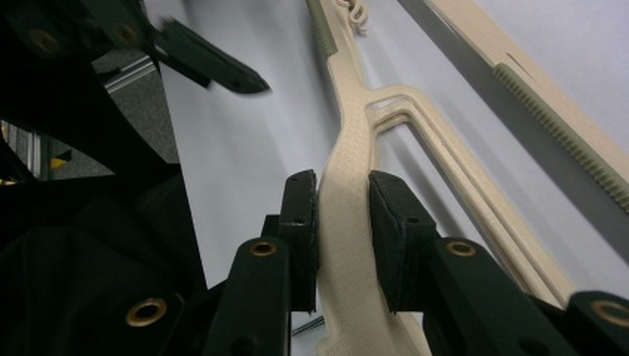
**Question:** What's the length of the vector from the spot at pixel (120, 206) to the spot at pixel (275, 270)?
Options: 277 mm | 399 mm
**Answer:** 277 mm

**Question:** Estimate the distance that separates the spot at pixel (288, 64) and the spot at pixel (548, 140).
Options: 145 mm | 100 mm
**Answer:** 145 mm

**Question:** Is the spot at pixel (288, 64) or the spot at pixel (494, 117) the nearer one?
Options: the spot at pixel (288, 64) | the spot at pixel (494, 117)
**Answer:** the spot at pixel (494, 117)

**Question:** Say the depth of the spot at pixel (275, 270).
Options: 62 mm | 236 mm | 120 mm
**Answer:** 62 mm

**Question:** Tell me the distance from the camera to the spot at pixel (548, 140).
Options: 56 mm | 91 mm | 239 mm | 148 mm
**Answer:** 148 mm

